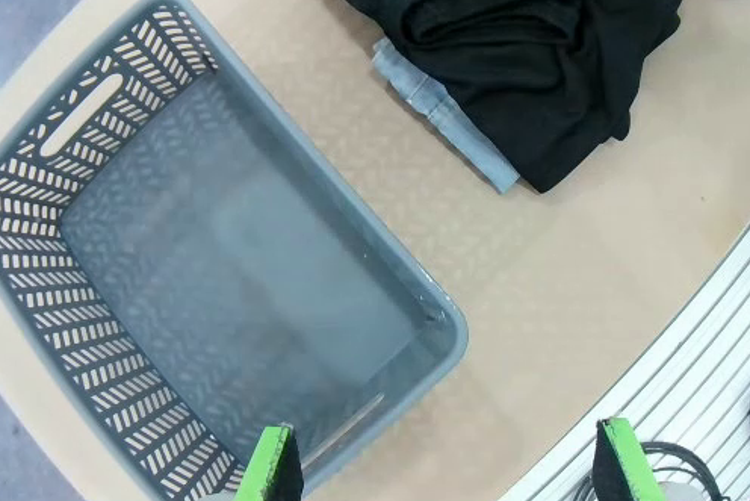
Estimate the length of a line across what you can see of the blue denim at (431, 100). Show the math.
Actual span ≈ 15.4 cm
Edge pixels: (375, 44), (513, 182)
Span in the image = √((513 - 375)² + (182 - 44)²) = 195 px
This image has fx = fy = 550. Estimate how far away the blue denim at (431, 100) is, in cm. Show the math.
Distance = focal length · actual span / span in the image = 550 · 15.4 / 195 = 43.4 cm
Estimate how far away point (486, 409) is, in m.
0.430
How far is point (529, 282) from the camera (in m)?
0.435
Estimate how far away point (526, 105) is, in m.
0.394
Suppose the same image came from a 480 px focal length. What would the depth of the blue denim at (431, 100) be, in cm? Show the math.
Distance = focal length · actual span / span in the image = 480 · 15.4 / 195 = 37.9 cm
